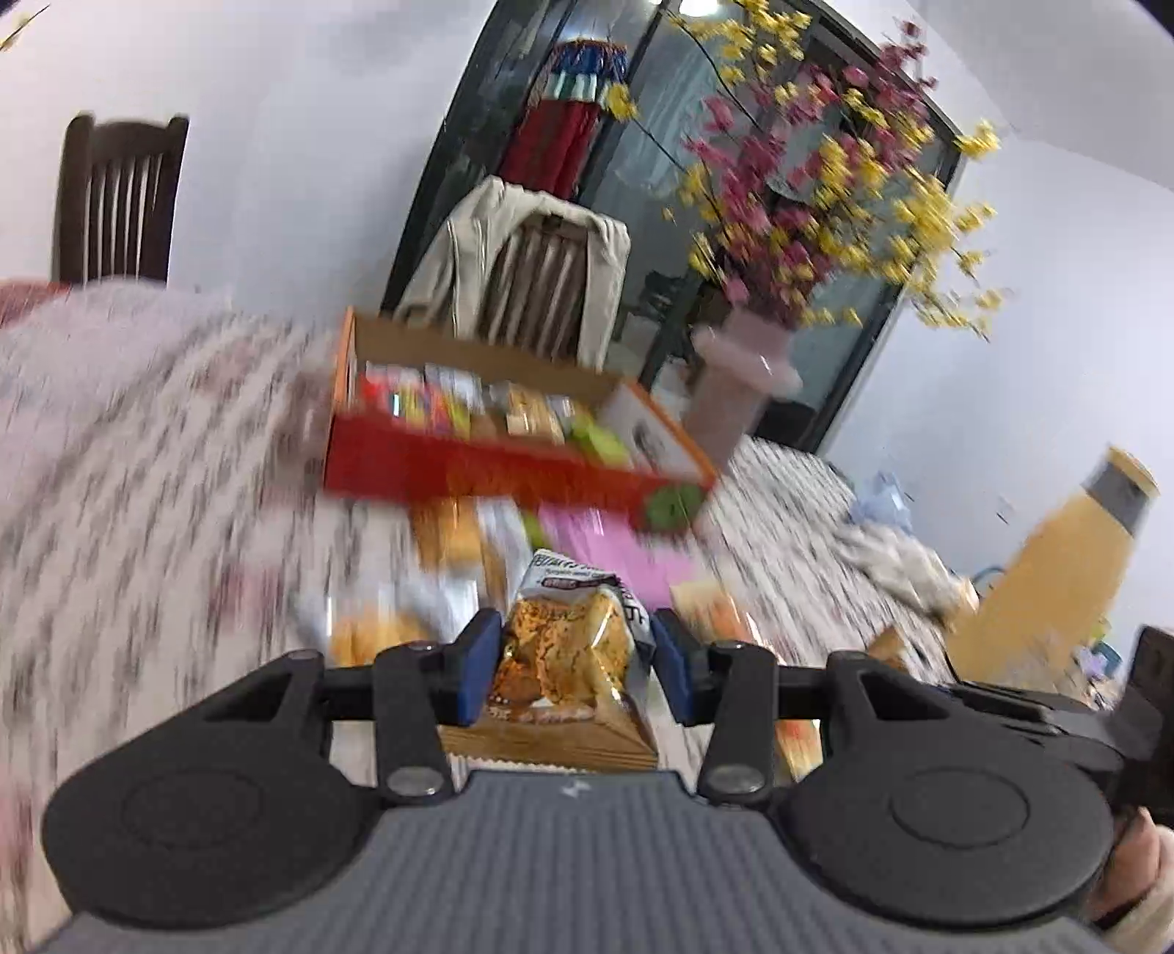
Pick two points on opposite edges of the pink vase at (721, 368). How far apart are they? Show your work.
True span ~ 12.6 cm
Edge pixels: (692, 340), (764, 409)
Span in the image = sqrt((764 - 692)**2 + (409 - 340)**2) = 100 px
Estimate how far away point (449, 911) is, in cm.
3.8
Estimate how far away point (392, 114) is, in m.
1.42
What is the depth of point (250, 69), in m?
1.04
